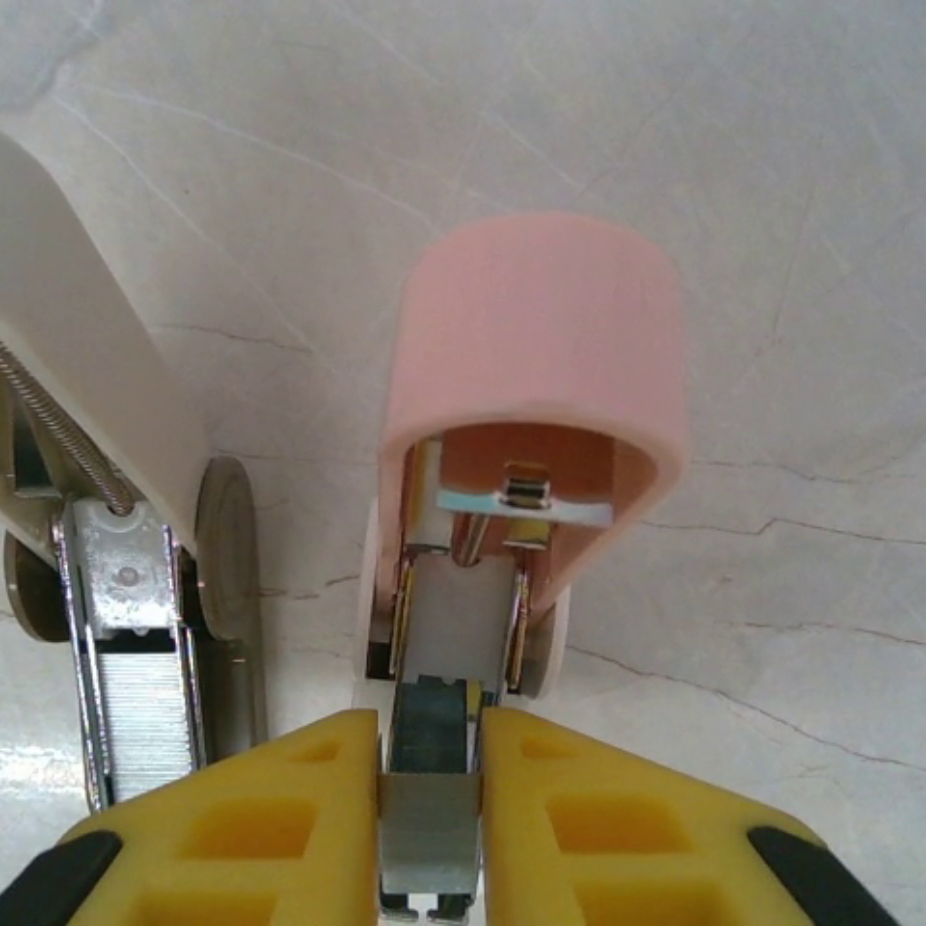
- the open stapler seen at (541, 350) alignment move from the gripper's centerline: right: 7 millimetres, up: 58 millimetres
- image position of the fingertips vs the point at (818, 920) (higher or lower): higher
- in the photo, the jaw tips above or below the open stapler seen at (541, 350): below
